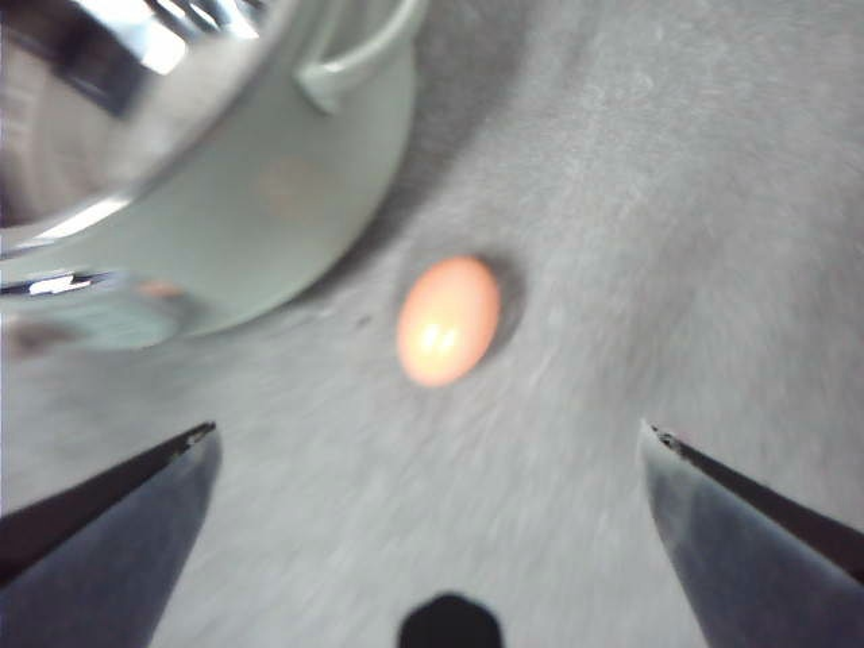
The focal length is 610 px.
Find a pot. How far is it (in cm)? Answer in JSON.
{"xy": [269, 204], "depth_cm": 23.0}
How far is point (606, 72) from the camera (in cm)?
30.8
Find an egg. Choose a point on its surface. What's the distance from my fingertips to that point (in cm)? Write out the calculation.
Where the fingertips would meet: pixel (442, 439), depth ≈ 13.4 cm
Egg: pixel (448, 320), depth ≈ 26.3 cm
Forward = object depth − fingertip depth = 26.3 − 13.4 = 12.9 cm
Right of the fingertips ≈ 0.3 cm
Down from the fingertips ≈ -2.7 cm
Total distance = √(forward² + right² + down²) = √(12.9² + 0.3² + (-2.7)²) = 13.2 cm
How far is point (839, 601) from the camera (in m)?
0.079
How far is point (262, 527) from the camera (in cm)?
29.5
